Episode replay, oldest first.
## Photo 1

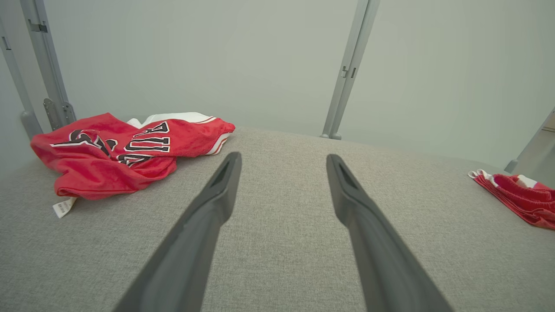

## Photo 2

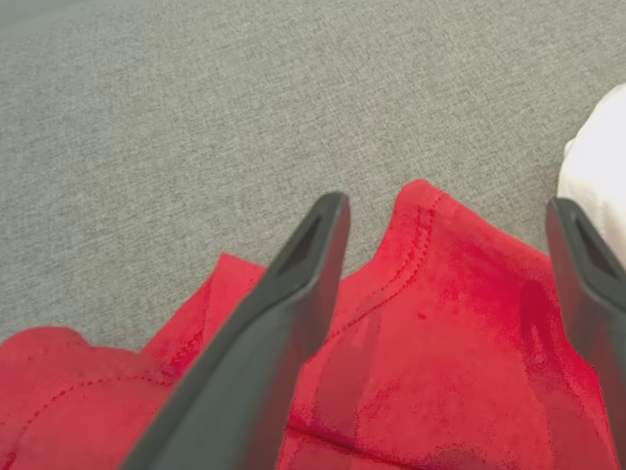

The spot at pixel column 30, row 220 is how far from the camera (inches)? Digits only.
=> 8.3
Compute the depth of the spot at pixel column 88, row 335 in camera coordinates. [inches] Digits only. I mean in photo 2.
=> 7.2
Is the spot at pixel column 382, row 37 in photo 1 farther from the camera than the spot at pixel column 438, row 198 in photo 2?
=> yes
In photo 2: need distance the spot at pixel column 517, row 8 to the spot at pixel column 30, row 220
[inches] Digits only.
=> 8.9
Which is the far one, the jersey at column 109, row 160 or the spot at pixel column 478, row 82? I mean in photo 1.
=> spot at pixel column 478, row 82
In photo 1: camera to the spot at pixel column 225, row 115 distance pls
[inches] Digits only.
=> 30.2
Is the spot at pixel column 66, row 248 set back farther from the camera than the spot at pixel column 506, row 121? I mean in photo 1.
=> no
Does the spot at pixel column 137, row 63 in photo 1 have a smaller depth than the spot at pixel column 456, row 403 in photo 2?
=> no
